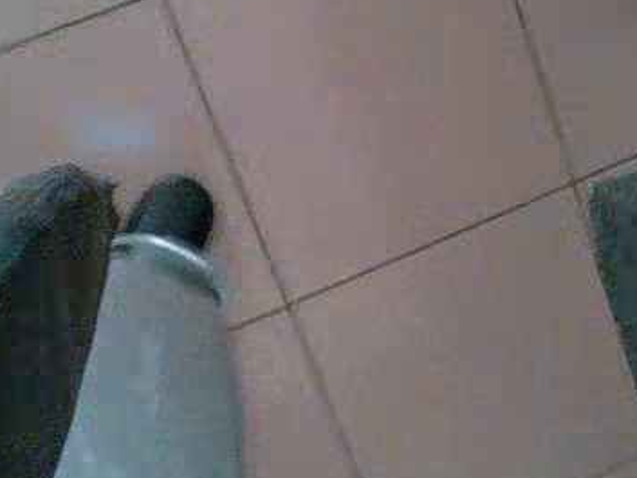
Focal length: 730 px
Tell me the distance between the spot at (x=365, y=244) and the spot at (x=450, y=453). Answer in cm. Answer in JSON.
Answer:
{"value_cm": 22.0}
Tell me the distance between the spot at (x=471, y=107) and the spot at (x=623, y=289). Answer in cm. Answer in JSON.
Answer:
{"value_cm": 58.7}
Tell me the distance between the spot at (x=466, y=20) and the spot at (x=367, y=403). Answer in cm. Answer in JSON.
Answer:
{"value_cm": 36.3}
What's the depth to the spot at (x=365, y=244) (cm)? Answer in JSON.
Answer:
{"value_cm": 66.7}
